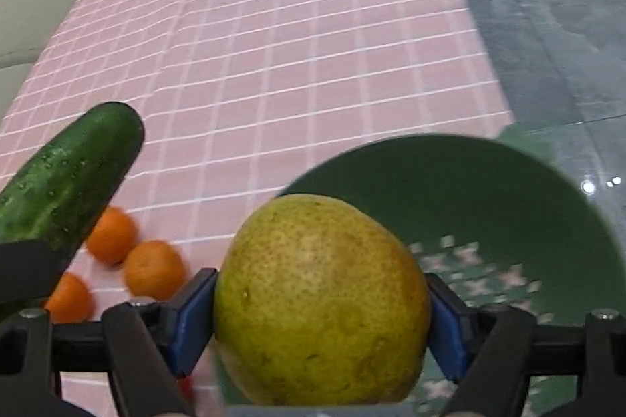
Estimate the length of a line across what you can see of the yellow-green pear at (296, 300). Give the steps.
True span ≈ 5.0 cm
Opposite edges: (214, 300), (429, 300)
Span in pixels = 429 - 214 = 215 px
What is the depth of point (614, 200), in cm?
73.9
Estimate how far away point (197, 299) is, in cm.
11.2
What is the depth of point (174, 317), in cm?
9.9
